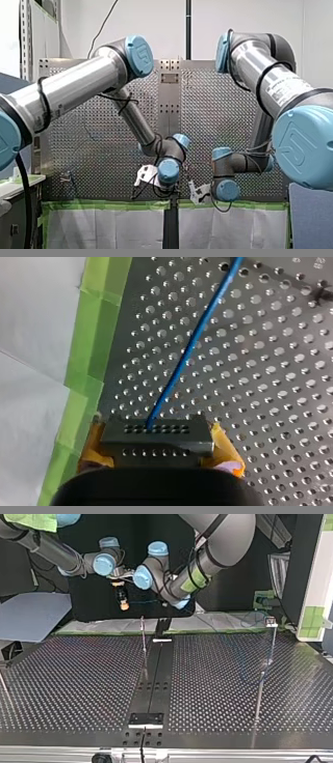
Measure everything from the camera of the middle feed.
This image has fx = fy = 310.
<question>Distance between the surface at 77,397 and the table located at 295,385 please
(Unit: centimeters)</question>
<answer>approx. 25.1 cm</answer>
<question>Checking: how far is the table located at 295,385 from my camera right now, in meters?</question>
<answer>approx. 0.321 m</answer>
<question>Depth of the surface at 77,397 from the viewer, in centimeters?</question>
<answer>approx. 39.1 cm</answer>
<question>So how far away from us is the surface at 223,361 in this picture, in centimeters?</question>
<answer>approx. 33.4 cm</answer>
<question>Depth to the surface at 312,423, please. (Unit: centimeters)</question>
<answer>approx. 33.1 cm</answer>
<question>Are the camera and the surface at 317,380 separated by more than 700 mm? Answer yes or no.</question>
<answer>no</answer>
